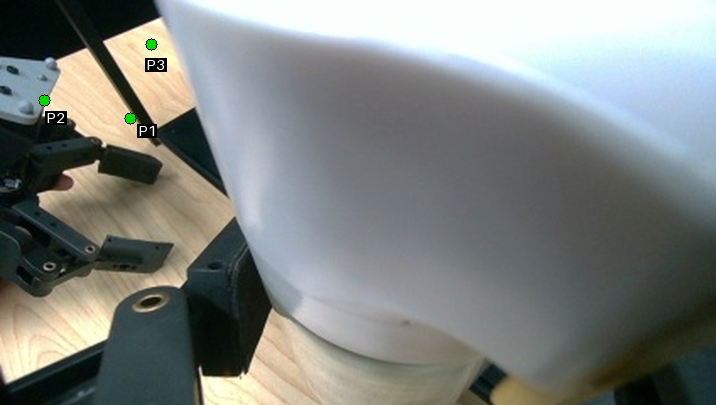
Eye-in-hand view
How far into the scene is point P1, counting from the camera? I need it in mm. 336 millimetres
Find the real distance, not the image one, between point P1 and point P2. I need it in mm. 175 millimetres
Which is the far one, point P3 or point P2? point P3
